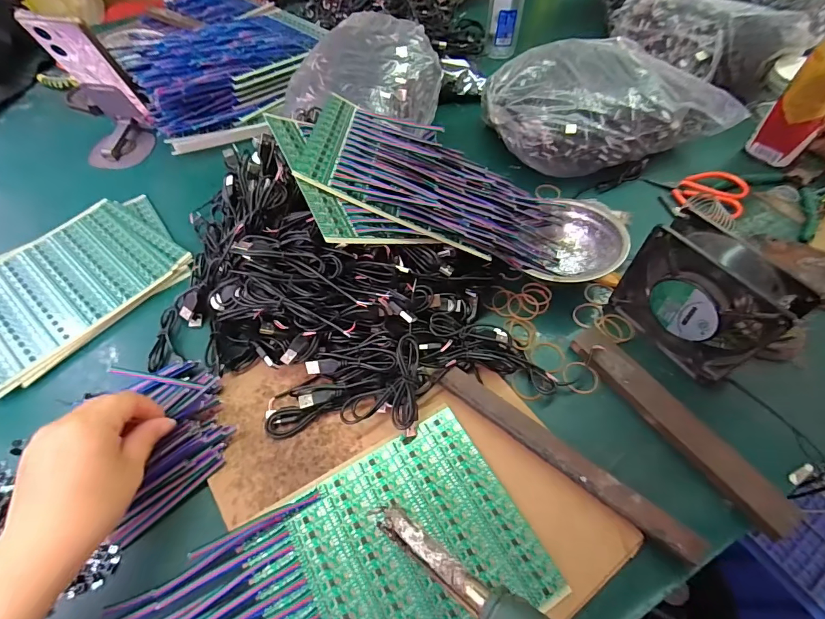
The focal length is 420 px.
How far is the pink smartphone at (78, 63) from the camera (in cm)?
52.7
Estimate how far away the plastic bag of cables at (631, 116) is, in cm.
56.6
